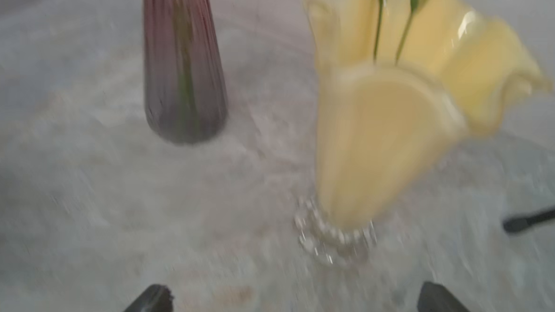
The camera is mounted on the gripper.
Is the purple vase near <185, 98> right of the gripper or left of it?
Looks like left.
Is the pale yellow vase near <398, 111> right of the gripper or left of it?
Looks like right.
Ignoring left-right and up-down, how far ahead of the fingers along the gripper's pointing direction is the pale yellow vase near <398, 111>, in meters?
0.09 m in the pointing direction.
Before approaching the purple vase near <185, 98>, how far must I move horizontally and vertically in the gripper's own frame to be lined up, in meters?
It's 0.14 m to the left and 0.07 m down.
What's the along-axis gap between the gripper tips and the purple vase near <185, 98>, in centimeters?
Estimated 29 cm.
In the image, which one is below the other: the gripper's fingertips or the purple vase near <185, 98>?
In the image, the gripper's fingertips are below the purple vase near <185, 98>.
